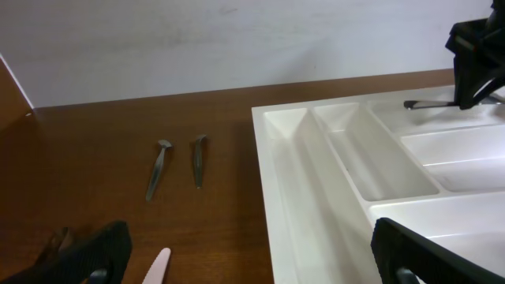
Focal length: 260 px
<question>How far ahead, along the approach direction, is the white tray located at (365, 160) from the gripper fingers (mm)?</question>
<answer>248</answer>
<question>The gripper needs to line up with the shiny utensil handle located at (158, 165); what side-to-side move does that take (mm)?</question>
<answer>147 to the left</answer>
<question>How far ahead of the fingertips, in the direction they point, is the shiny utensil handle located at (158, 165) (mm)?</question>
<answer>270</answer>
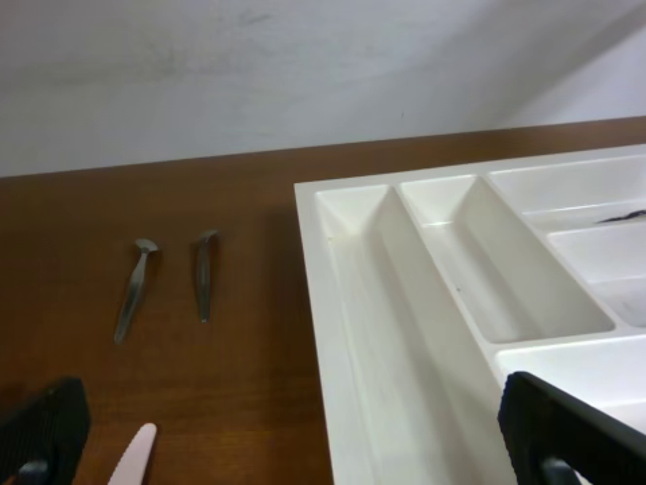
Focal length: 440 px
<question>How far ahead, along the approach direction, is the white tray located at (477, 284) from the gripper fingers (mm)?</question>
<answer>237</answer>
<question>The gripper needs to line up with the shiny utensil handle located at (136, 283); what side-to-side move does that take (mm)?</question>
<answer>146 to the left</answer>
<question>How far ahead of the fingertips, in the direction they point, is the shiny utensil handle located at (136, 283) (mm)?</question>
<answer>268</answer>
